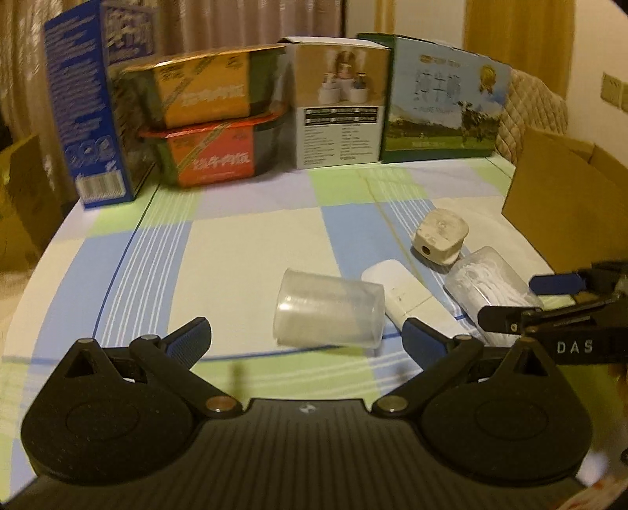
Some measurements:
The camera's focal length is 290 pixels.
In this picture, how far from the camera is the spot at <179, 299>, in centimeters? 22.6 cm
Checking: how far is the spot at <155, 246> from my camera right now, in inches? 10.9 in
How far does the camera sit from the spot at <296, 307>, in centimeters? 18.7 cm
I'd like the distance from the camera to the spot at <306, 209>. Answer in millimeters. 327 mm
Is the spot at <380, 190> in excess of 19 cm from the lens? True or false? true
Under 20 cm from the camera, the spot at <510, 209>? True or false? false
